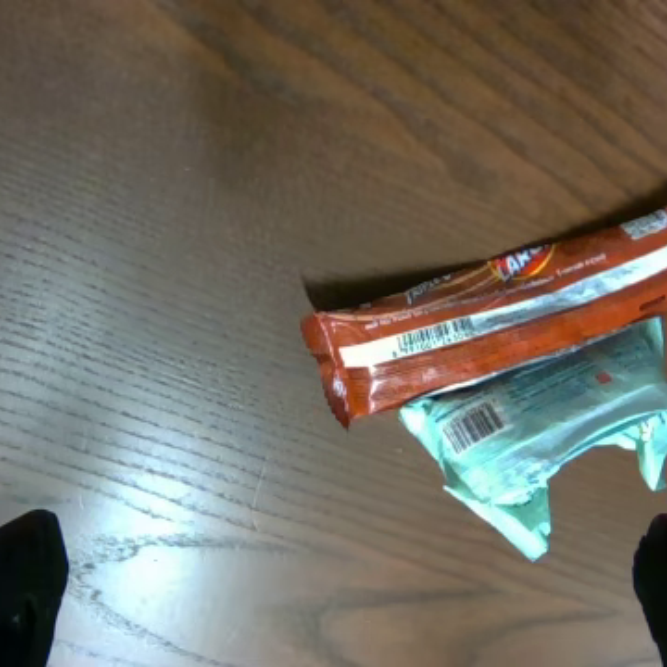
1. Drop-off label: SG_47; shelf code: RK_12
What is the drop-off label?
The drop-off label is SG_47.
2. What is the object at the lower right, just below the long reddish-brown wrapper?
A light green packet
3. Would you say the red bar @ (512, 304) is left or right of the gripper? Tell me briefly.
In the photo, the red bar @ (512, 304) is found to the right of the gripper.
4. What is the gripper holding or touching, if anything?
Nothing
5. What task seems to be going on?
The gripper seems to be approaching wrapped packets on a table, perhaps to pick one up.
